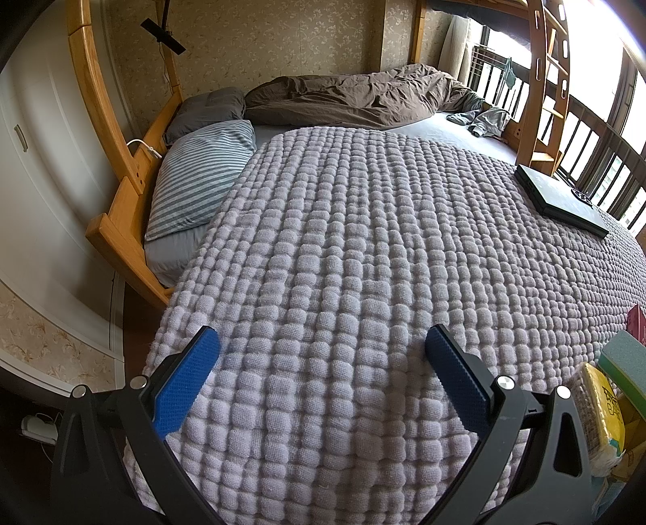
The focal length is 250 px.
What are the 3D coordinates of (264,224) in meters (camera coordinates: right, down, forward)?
(-0.033, -0.022, 0.145)

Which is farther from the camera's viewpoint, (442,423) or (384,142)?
(384,142)

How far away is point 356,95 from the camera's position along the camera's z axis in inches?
48.62

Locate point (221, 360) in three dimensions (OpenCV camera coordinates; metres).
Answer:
(-0.045, 0.045, 0.101)

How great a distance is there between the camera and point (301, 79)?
126.6 cm

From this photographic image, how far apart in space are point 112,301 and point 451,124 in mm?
2146

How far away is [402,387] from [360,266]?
0.065 metres

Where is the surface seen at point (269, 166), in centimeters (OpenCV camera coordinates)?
(-4.1, -7.6, 18.5)

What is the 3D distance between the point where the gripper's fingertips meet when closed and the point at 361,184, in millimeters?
103

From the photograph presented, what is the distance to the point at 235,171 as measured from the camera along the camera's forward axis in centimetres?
73.0

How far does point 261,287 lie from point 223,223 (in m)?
0.054

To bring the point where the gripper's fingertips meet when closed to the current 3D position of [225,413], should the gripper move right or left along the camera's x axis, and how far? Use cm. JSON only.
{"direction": "left", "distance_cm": 4.0}

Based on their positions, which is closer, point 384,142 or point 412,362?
point 412,362

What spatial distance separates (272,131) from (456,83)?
1.492 metres

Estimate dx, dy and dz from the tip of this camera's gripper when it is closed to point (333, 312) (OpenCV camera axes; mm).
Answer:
(7, -11, -17)

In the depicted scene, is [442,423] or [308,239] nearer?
[442,423]

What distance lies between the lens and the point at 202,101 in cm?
122.2

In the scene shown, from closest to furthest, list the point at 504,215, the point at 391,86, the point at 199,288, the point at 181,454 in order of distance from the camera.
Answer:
the point at 181,454 < the point at 199,288 < the point at 504,215 < the point at 391,86

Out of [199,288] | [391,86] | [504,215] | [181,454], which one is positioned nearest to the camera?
[181,454]

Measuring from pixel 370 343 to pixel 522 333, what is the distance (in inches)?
3.72

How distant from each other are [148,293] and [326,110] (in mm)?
1085

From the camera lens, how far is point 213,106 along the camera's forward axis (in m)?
1.126

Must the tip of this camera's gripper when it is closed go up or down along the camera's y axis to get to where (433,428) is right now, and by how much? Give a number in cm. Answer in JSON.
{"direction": "down", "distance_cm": 3.6}

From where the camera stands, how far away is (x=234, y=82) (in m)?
1.524

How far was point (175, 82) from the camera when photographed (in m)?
1.253

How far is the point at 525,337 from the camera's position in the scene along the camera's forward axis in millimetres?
101

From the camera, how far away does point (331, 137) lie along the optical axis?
0.214m
